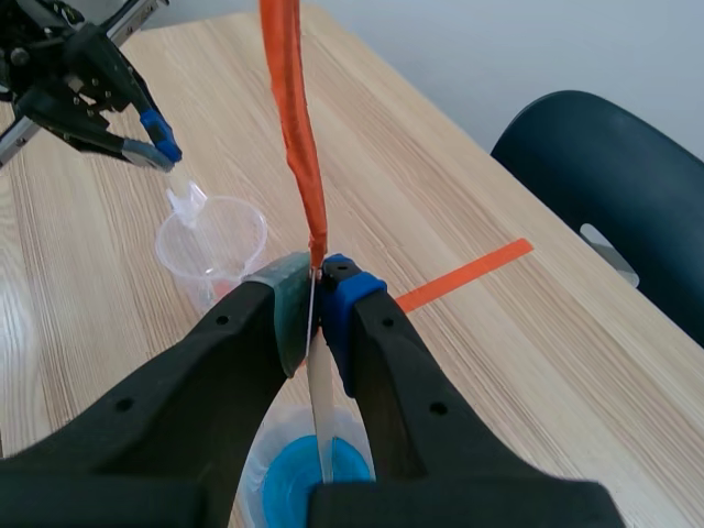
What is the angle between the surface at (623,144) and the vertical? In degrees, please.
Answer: 44 deg
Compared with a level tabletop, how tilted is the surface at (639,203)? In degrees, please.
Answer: 67 deg
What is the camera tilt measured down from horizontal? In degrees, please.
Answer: 54 deg
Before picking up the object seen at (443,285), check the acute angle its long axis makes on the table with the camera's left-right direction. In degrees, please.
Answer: 29 deg
